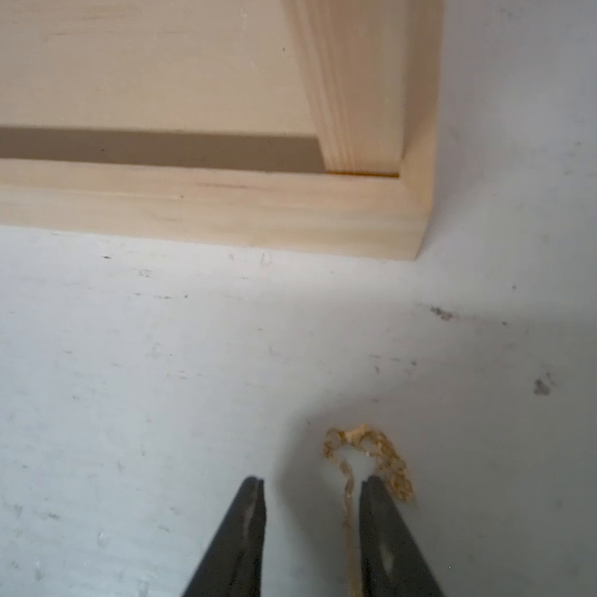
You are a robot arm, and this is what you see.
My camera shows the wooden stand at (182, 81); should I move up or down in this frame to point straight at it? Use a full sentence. It has to go up to point at the wooden stand.
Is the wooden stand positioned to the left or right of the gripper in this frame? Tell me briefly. Hmm, left.
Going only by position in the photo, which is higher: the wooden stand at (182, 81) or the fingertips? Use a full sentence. In the photo, the wooden stand at (182, 81) appears higher than the fingertips.
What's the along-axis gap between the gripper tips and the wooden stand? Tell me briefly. 8.6 cm more.
